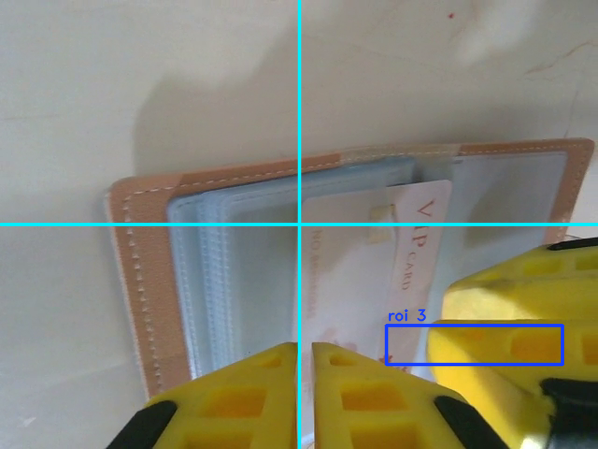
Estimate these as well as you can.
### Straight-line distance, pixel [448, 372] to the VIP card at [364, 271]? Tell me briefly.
I'd say 35 millimeters.

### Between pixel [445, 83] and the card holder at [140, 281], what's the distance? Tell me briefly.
Straight line: 104 millimeters.

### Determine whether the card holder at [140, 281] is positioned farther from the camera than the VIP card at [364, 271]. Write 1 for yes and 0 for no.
0

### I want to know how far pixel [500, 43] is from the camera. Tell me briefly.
That's 118 millimeters.

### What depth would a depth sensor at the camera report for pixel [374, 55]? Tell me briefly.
Approximately 98 millimeters.

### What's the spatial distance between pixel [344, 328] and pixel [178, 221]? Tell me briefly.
Close to 63 millimeters.

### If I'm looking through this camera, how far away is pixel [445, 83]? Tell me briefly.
About 113 millimeters.

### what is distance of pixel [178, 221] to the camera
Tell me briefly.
The camera is 81 millimeters from pixel [178, 221].

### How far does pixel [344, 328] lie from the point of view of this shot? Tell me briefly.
116 millimeters, roughly.

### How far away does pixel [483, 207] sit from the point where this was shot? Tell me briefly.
I'd estimate 127 millimeters.

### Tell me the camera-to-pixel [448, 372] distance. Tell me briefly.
91 millimeters or so.

